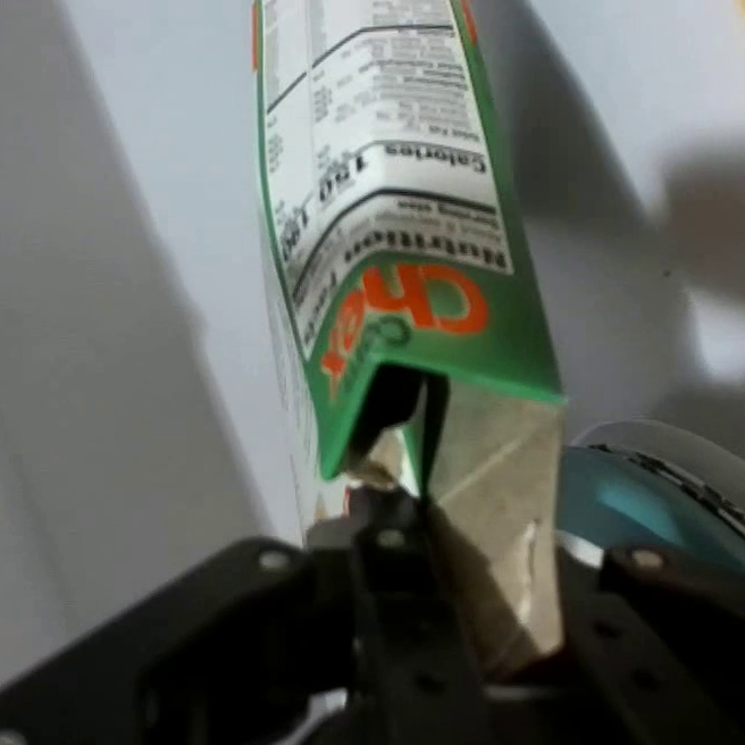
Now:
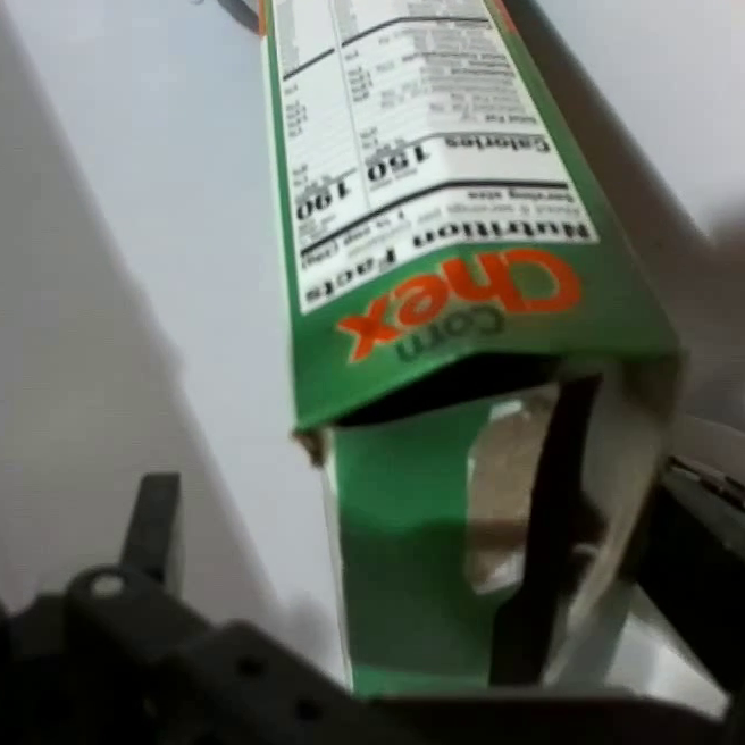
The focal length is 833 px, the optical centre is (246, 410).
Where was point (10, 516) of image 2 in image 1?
[38, 460]
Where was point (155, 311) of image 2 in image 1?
[180, 275]
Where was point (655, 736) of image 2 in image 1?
on the gripper
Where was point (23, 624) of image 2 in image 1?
on the gripper
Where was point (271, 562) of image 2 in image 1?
[278, 516]
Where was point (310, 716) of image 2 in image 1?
on the gripper
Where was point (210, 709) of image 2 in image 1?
on the gripper
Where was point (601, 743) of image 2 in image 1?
on the gripper
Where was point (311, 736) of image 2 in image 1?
on the gripper
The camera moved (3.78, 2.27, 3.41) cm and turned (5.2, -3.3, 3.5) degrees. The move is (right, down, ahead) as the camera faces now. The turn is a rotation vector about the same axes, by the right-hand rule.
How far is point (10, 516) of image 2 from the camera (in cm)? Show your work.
In image 1: (38, 460)
Lens distortion: small
Corrected for the turn = (38, 460) rotated by (-5.2, 3.3, -3.5) degrees = (92, 547)
Parallax in x = 92 − 10 = 82 px
Pixels from centre = 92 − 246 = -154 px
Depth = (focal length × move right − pixels from centre × move ahead) / parallax = (833 × 3.78 − (-154) × 3.41) / 82 = (3148.74 − (-525.14)) / 82 = 3673.88 / 82 = 44.8 cm
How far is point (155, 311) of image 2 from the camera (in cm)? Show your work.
In image 1: (180, 275)
Lens distortion: small
Corrected for the turn = (180, 275) rotated by (-5.2, 3.3, -3.5) degrees = (223, 355)
Parallax in x = 223 − 155 = 68 px
Pixels from centre = 223 − 246 = -23 px
Depth = (focal length × move right − pixels from centre × move ahead) / parallax = (833 × 3.78 − (-23) × 3.41) / 68 = (3148.74 − (-78.43)) / 68 = 3227.17 / 68 = 47.5 cm
